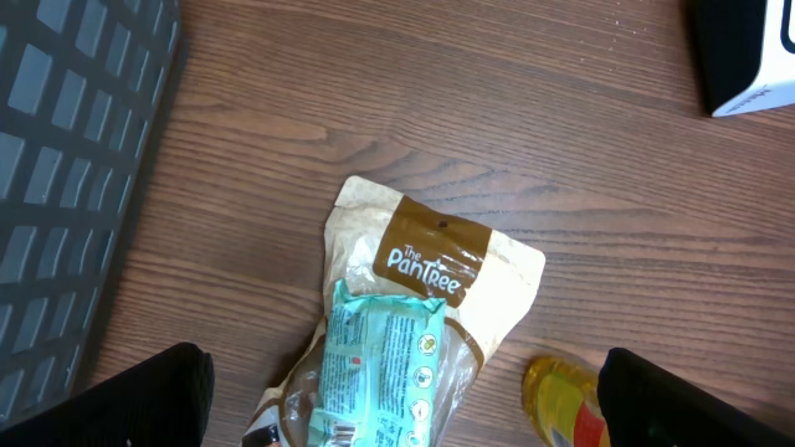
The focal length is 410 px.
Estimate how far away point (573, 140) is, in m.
0.321
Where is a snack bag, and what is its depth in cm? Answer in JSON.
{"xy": [406, 250], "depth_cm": 27.1}
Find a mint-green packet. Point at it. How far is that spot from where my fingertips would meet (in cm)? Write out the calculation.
Where the fingertips would meet: at (395, 367), depth ≈ 9.5 cm
Mint-green packet: at (374, 410), depth ≈ 24.6 cm
Forward = object depth − fingertip depth = 24.6 − 9.5 = 15.1 cm
Right of the fingertips ≈ -1.4 cm
Down from the fingertips ≈ 8.0 cm
Total distance = √(forward² + right² + down²) = √(15.1² + (-1.4)² + 8.0²) = 17.1 cm
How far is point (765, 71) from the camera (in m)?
0.272
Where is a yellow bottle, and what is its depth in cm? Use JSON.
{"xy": [559, 389], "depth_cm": 26.2}
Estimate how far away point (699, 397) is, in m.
0.069
